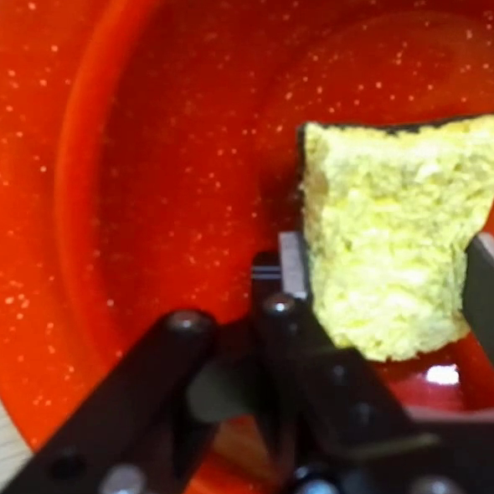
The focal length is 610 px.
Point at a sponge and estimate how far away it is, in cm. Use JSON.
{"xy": [406, 197], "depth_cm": 15.3}
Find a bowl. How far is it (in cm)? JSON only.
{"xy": [192, 154], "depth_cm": 17.0}
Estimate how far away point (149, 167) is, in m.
0.167
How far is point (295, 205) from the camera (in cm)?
18.0
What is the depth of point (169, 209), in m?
0.174
